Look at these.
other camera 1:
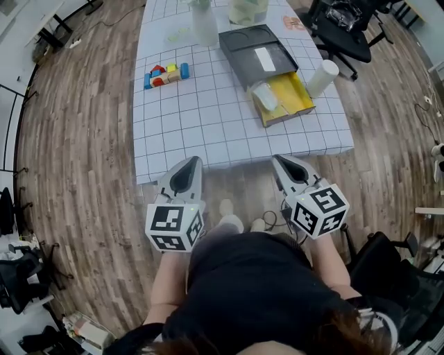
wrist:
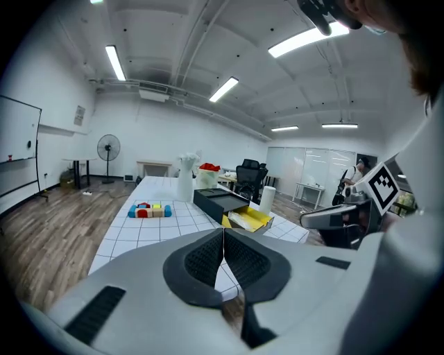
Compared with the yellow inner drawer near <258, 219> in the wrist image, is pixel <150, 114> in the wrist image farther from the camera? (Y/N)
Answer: Y
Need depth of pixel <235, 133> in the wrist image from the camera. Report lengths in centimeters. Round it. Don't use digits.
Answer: four hundred sixty-one centimetres
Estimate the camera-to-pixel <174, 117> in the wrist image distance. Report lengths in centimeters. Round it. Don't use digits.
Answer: three hundred twenty-eight centimetres
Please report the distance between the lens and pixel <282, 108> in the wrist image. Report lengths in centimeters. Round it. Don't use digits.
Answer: three hundred sixty centimetres
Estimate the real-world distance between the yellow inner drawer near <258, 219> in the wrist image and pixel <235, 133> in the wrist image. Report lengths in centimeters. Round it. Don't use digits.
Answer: four hundred seventy centimetres
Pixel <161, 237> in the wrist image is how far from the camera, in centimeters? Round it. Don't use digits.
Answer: twenty-eight centimetres
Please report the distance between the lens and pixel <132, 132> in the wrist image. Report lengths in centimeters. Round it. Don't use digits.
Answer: two hundred sixty-eight centimetres
